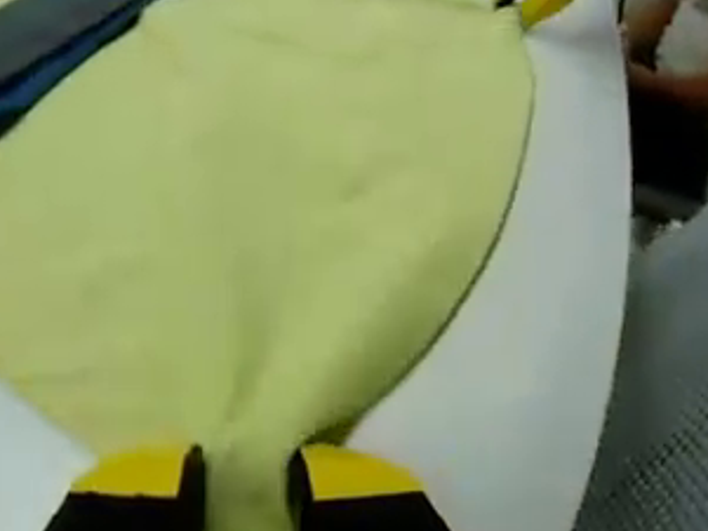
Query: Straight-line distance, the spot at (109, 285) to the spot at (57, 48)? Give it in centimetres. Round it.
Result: 17 centimetres
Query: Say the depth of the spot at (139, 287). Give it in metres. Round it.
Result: 0.14 metres
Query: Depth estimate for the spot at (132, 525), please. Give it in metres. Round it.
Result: 0.07 metres
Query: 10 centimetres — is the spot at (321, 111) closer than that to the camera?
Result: no
